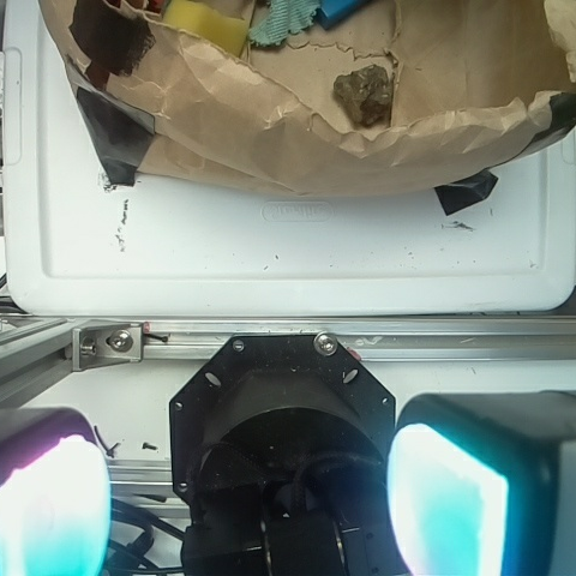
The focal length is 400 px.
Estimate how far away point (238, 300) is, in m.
0.277
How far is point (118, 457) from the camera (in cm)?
28.9
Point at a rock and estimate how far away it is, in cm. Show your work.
Pixel: (363, 95)
Edge pixels: (356, 71), (374, 124)
Size in pixels = sqrt((374 - 356)**2 + (124 - 71)**2) = 56 px
Physical size ~ 3.7 cm
Distance = focal length * physical size / size in pixels = 400 * 3.7 / 56 = 26.4 cm
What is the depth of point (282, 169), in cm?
17.3
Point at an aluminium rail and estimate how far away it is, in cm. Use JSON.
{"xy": [192, 341], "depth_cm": 28.0}
